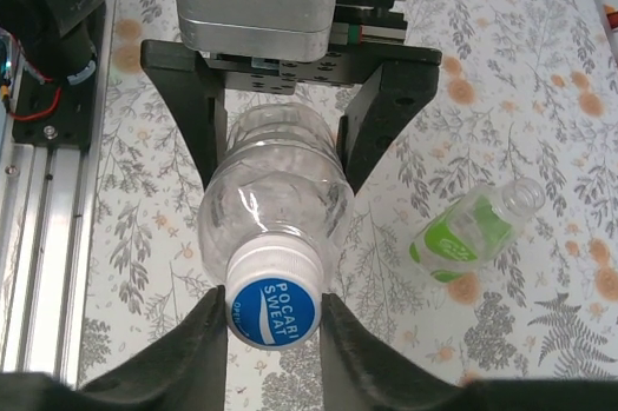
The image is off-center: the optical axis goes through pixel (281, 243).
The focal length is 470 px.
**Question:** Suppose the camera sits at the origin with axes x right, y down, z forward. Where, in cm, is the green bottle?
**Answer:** (16.8, -2.0, 37.8)

